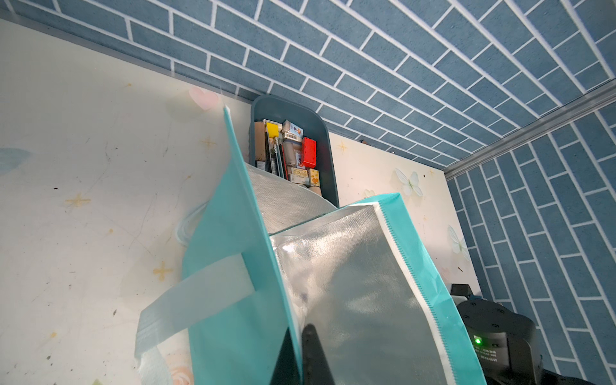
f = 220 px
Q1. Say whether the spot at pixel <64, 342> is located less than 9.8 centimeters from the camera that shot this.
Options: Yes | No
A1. No

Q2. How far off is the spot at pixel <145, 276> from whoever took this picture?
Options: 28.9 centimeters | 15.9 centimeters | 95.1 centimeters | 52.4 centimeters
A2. 28.9 centimeters

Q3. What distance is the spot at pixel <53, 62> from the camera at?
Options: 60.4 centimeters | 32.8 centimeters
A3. 32.8 centimeters

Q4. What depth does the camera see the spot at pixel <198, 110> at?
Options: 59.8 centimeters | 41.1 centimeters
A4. 41.1 centimeters

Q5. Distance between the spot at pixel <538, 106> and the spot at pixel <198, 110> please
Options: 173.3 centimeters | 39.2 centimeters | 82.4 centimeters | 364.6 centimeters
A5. 82.4 centimeters

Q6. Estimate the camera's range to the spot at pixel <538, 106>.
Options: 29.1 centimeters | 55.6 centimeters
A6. 55.6 centimeters

